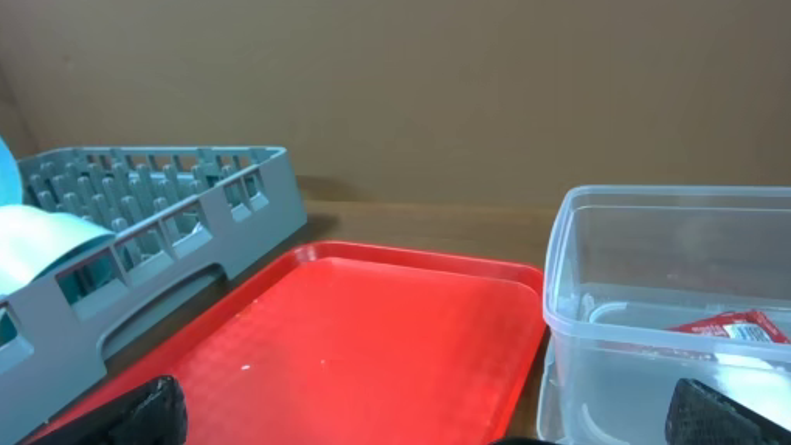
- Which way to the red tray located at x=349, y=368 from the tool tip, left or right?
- left
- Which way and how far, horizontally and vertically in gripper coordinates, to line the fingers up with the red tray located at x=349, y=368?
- left by 2.4 in / down by 7.7 in
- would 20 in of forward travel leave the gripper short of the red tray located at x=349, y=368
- no
